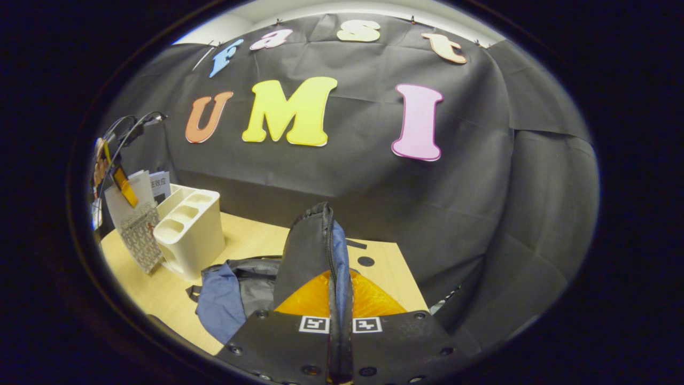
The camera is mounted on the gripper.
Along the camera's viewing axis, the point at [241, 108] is 0.536 m out.
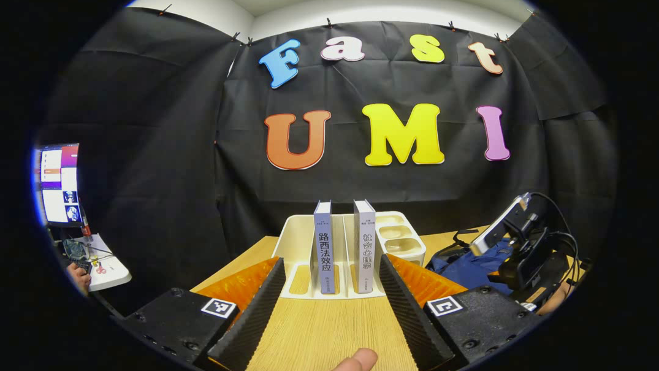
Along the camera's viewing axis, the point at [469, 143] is 0.648 m out.
